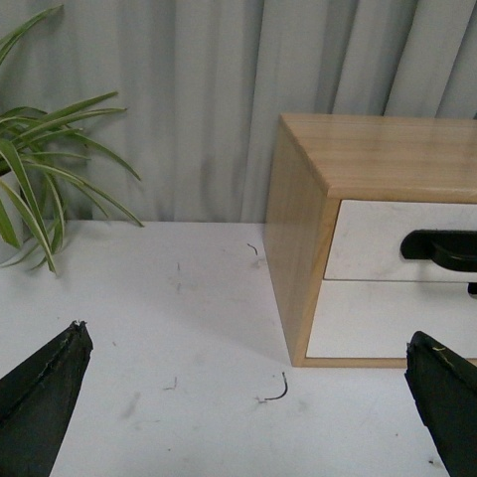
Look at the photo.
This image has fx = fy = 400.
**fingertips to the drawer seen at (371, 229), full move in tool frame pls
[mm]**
The hand-frame displacement from the fingertips to the drawer seen at (371, 229) is 131 mm to the right, 88 mm down and 221 mm forward.

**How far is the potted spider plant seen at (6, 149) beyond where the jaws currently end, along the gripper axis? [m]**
Still 0.37 m.

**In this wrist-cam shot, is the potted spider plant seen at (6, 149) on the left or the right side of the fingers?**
Left, no doubt.

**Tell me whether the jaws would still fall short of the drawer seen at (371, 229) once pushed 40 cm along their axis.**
no

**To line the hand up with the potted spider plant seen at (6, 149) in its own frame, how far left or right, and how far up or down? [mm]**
Shift 239 mm to the left and 63 mm down.

